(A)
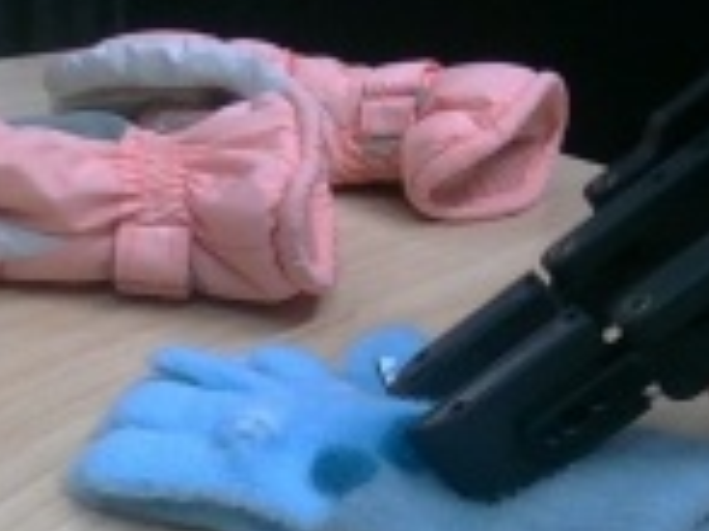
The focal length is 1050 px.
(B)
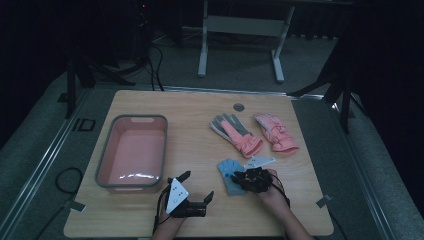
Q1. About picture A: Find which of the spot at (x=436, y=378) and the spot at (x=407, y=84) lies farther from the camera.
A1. the spot at (x=407, y=84)

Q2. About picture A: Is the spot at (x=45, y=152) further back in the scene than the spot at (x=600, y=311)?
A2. yes

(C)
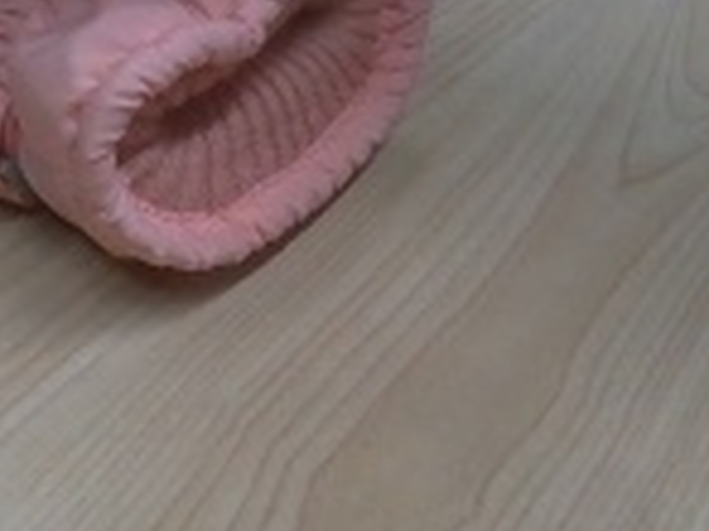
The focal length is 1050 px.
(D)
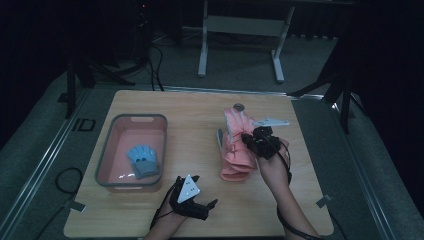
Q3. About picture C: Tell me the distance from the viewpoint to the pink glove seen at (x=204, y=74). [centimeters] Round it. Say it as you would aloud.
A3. eighteen centimetres

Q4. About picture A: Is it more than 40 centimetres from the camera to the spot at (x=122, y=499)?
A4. no

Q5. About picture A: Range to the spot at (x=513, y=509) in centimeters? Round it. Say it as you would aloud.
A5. twenty centimetres

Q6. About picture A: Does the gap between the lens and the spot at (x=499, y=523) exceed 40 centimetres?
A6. no

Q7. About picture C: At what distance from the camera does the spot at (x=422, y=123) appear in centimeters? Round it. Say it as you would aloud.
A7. twenty-four centimetres

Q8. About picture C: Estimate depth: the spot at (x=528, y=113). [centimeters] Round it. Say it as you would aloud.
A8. twenty-five centimetres

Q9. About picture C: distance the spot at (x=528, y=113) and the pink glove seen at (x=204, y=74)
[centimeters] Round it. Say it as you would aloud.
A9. nine centimetres

